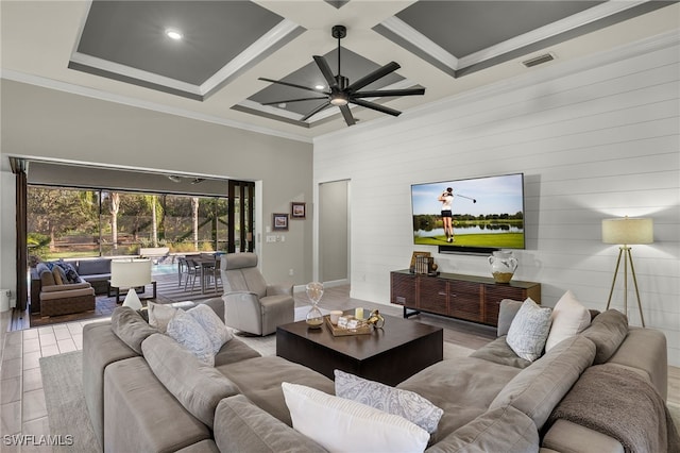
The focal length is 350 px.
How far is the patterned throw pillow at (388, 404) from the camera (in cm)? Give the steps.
Edge pixels: (334, 377), (440, 420)
Actual span ≈ 38.2 cm
Span in the image = sqrt((440 - 334)^2 + (420 - 377)^2) = 114 px
Distance from the camera = focal length * actual span / span in the image = 350 * 38.2 / 114 = 117.3 cm
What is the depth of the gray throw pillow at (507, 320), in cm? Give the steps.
Edge pixels: (516, 300), (497, 337)
Actual span ≈ 34.8 cm
Span in the image = sqrt((516 - 497)^2 + (337 - 300)^2) = 42 px
Distance from the camera = focal length * actual span / span in the image = 350 * 34.8 / 42 = 290.0 cm
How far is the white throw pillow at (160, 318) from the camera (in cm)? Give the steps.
Edge pixels: (162, 304), (162, 332)
Actual span ≈ 19.6 cm
Span in the image = 332 - 304 = 28 px
Distance from the camera = focal length * actual span / span in the image = 350 * 19.6 / 28 = 245.0 cm
